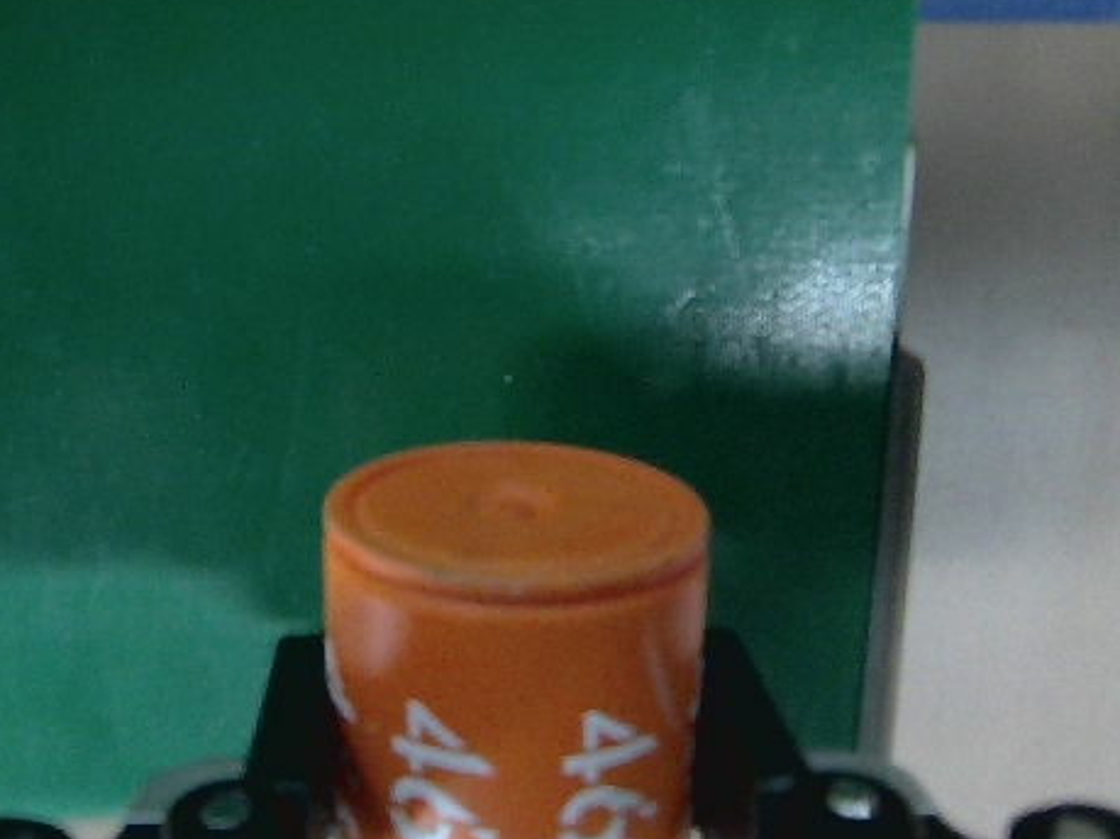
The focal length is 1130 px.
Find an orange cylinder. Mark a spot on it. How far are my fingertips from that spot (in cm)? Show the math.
Where the fingertips would meet: at (515, 687), depth ≈ 16.0 cm
Orange cylinder: at (516, 581), depth ≈ 12.6 cm
Forward = object depth - fingertip depth = 12.6 - 16.0 = -3.4 cm
Right of the fingertips ≈ -0.3 cm
Down from the fingertips ≈ -2.5 cm
Distance = √(forward² + right² + down²) = √((-3.4)² + (-0.3)² + (-2.5)²) = 4.2 cm
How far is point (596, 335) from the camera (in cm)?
16.9
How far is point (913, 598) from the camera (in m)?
0.263
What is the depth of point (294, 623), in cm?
17.6
